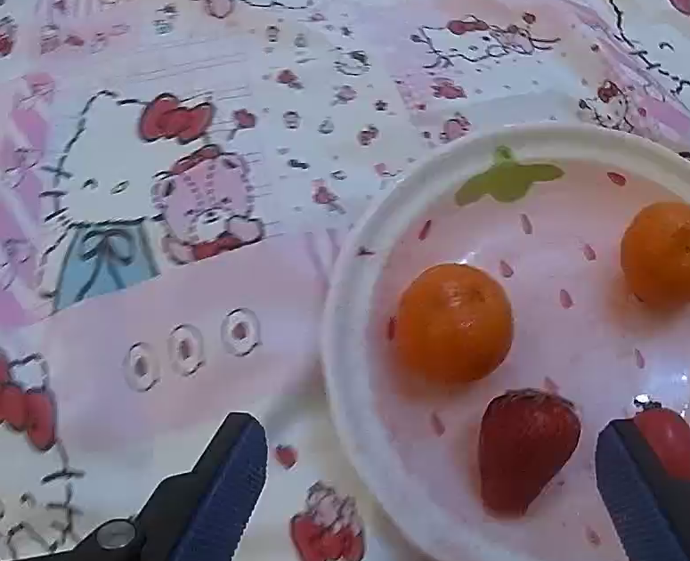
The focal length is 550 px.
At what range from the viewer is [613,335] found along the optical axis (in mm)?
204

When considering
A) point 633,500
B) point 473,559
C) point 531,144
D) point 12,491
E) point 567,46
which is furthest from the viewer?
point 567,46

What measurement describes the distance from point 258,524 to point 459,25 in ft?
0.895

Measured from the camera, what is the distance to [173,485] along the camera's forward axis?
0.289 ft

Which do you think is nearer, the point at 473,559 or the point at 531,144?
the point at 473,559

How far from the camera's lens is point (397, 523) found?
6.19 inches

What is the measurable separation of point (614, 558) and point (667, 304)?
0.342 feet

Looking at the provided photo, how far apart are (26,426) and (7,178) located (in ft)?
0.418

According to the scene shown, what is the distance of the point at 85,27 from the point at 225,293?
227mm

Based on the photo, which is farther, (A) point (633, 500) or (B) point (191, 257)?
(B) point (191, 257)

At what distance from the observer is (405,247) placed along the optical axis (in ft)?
0.709

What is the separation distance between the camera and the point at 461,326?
0.589 feet

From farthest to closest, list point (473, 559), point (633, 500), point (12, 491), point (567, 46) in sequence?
1. point (567, 46)
2. point (12, 491)
3. point (473, 559)
4. point (633, 500)

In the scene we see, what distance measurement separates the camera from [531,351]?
206 mm

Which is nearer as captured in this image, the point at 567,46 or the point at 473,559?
the point at 473,559

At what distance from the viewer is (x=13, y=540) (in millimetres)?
178

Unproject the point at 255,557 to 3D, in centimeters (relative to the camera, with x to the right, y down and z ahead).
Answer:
(-3.4, 9.7, 17.5)

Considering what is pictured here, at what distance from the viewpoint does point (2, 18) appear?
0.283 m

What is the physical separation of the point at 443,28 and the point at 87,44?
0.218 metres

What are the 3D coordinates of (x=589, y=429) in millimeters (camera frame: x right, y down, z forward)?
(92, 57, 188)

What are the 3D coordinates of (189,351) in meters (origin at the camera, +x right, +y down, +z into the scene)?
(-0.060, 0.027, 0.204)

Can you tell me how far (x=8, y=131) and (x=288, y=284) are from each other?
0.627 feet

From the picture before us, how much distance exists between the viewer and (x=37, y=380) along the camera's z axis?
19.7 cm
